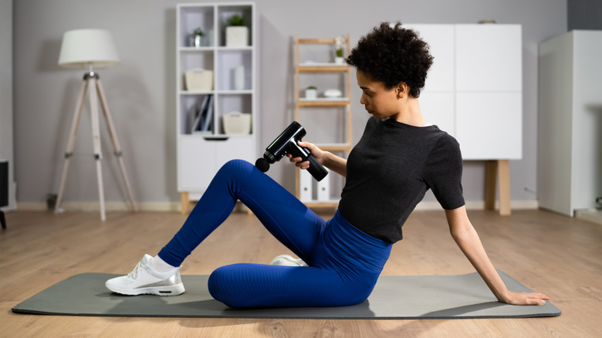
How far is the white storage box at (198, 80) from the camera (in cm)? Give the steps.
Edges: (184, 79), (213, 79)
Actual span ≈ 23.3 cm
Span in pixels = 213 - 184 = 29 px
Focal length ≈ 530 px
Depth = focal length * actual span / span in pixels = 530 * 23.3 / 29 = 425.8 cm
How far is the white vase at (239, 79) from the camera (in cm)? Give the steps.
Edges: (239, 65), (239, 90)
Actual span ≈ 20.4 cm
Span in pixels = 90 - 65 = 25 px
Depth = focal length * actual span / span in pixels = 530 * 20.4 / 25 = 432.5 cm
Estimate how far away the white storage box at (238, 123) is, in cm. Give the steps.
Edges: (222, 122), (251, 122)
Actual span ≈ 23.6 cm
Span in pixels = 251 - 222 = 29 px
Depth = focal length * actual span / span in pixels = 530 * 23.6 / 29 = 431.3 cm
